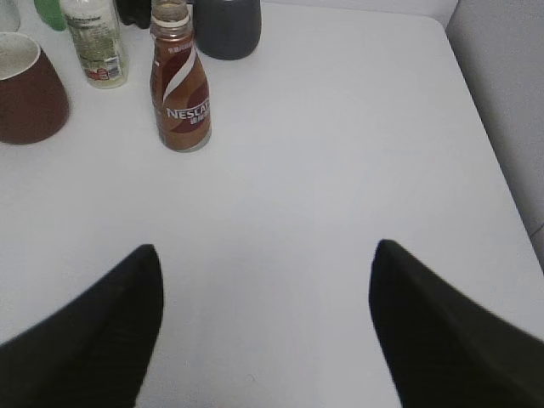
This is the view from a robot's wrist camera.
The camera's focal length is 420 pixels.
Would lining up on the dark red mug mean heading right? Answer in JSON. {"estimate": false}
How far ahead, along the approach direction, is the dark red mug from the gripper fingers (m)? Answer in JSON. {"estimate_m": 0.302}
